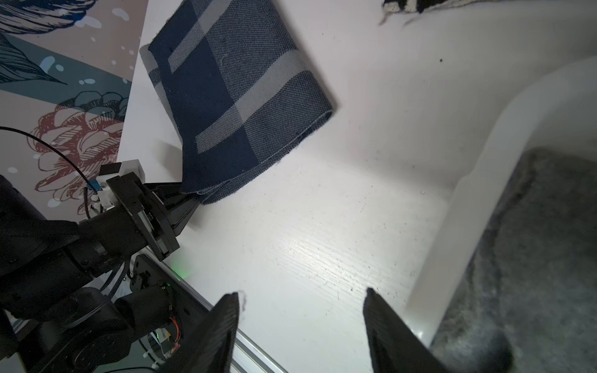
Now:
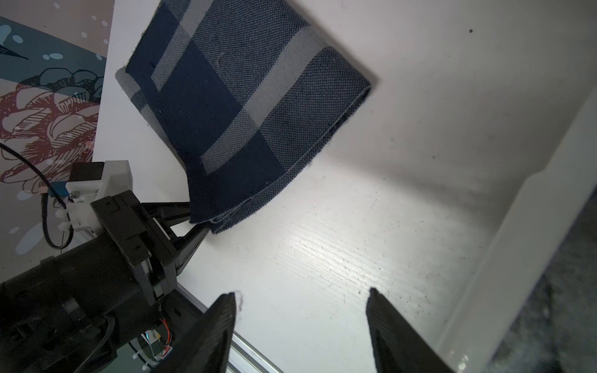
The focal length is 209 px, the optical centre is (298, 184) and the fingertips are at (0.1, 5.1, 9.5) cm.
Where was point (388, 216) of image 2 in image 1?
[375, 219]
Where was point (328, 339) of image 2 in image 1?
[324, 335]
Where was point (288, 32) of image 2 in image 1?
[278, 51]
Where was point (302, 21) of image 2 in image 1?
[291, 45]
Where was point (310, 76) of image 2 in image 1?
[287, 92]
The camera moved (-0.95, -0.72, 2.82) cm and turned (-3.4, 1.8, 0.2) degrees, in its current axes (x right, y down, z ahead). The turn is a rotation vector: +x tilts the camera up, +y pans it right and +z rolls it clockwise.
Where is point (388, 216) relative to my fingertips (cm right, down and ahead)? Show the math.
In image 1: (375, 219)
Lens distortion: small
Without the rotation = (375, 219) rotated by (3.4, -1.8, -0.2) degrees = (367, 206)
Disparity in x = 367 - 388 = -21 px
Pixels from centre = 367 - 298 = 69 px
Depth = (focal length * move right - pixels from centre * move ahead) / disparity = (209 * (-0.95) - 69 * 2.82) / (-21) = (-198.55 - 194.58) / (-21) = -393.13 / (-21) = 18.7 cm
Right of the camera: about 8.1 cm
Down from the camera: about 2.7 cm
From the fingertips = (right, down, depth) - fingertips = (8.1, 2.7, 18.7) - (0.1, 5.1, 9.5) = (8.0, -2.4, 9.2) cm
If I closed now, would that point be between the fingertips? no
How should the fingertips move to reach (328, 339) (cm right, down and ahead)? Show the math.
In image 1: (324, 335)
Lens distortion: small
Without the rotation = (324, 335) rotated by (3.4, -1.8, -0.2) degrees = (317, 316)
Disparity in y = 316 - 339 = -23 px
Pixels from centre = 316 - 184 = 132 px
Depth = (focal length * move down - pixels from centre * move ahead) / disparity = (209 * (-0.72) - 132 * 2.82) / (-23) = (-150.48 - 372.24) / (-23) = -522.72 / (-23) = 22.7 cm
Right of the camera: about 3.3 cm
Down from the camera: about 15.7 cm
From the fingertips = (right, down, depth) - fingertips = (3.3, 15.7, 22.7) - (0.1, 5.1, 9.5) = (3.2, 10.6, 13.2) cm
If I closed now, would that point be between the fingertips? no
